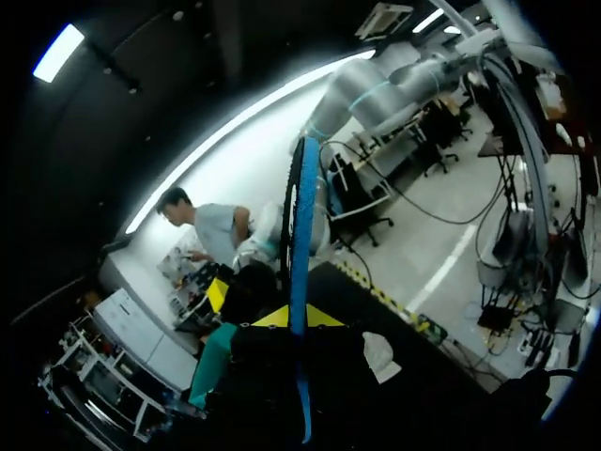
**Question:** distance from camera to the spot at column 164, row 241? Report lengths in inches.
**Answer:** It's about 117.0 inches away.

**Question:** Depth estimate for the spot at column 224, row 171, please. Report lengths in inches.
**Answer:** 118.3 inches, roughly.

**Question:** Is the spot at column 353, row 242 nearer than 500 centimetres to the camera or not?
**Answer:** Yes.

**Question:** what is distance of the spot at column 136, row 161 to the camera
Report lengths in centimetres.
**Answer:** That's 225.2 centimetres.

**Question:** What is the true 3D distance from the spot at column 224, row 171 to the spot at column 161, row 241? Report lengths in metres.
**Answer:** About 1.738 metres apart.

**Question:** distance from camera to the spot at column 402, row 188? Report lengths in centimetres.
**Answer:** The camera is 294.6 centimetres from the spot at column 402, row 188.

